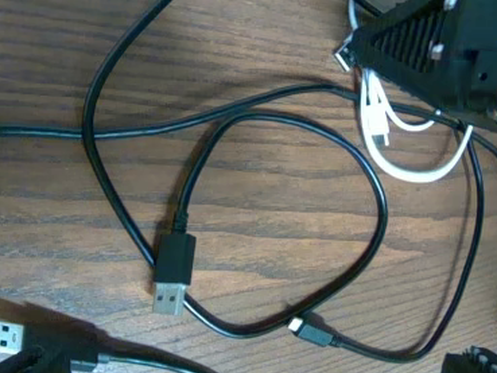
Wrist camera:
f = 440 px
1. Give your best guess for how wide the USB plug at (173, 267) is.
0.015 metres.
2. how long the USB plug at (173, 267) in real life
0.035 metres.
